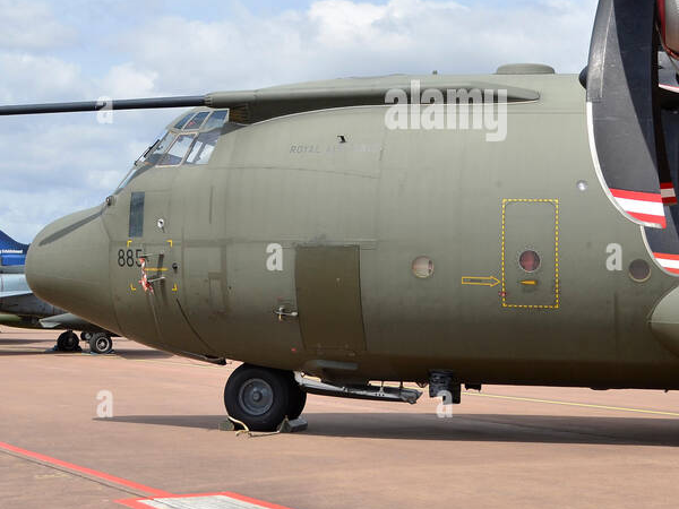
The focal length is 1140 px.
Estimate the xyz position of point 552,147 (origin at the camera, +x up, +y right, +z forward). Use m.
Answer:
(1.37, 2.74, 14.49)

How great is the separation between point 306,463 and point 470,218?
3641 mm

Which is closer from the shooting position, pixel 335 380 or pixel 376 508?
pixel 376 508

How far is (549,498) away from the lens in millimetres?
10975

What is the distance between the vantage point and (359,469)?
12.9 meters

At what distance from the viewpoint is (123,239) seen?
16685 millimetres

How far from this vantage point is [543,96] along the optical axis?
14.9 meters

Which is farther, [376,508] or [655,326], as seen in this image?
[655,326]

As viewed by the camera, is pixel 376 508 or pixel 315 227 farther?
pixel 315 227

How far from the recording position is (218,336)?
16037 mm

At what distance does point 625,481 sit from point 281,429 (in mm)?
5891

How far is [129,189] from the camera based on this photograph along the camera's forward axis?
16.9m

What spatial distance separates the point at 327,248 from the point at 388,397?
2.28 meters

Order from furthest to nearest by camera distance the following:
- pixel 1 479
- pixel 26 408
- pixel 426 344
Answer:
1. pixel 26 408
2. pixel 426 344
3. pixel 1 479

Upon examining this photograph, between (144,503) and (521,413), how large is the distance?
1069 centimetres

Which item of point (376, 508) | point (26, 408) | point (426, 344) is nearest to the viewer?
point (376, 508)

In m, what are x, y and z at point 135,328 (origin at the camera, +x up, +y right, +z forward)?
(-1.04, -2.89, 16.82)

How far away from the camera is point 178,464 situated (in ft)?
44.3

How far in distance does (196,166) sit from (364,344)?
11.7 feet

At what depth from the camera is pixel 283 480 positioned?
40.3 ft

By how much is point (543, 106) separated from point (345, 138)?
2686mm

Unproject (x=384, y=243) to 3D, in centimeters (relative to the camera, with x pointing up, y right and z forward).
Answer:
(14, 58, 1483)

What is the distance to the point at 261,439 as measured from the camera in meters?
15.8
